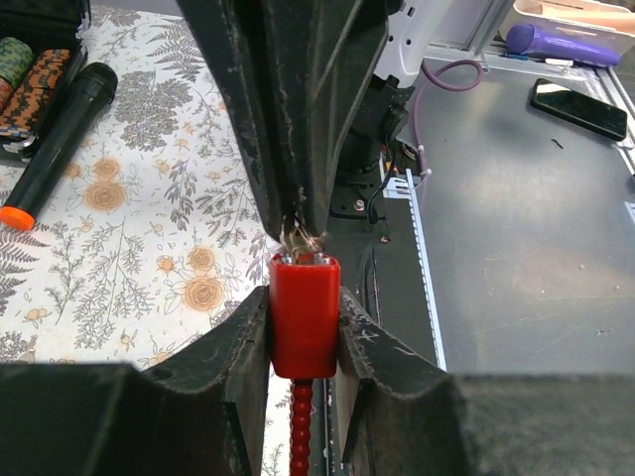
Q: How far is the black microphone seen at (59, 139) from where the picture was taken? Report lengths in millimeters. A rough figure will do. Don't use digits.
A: four hundred eighty-one millimetres
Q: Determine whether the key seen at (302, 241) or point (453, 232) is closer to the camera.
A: the key seen at (302, 241)
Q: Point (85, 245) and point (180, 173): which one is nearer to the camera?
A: point (85, 245)
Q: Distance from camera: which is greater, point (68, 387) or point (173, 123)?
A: point (173, 123)
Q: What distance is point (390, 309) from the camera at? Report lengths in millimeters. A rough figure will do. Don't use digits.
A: four hundred seventy-nine millimetres
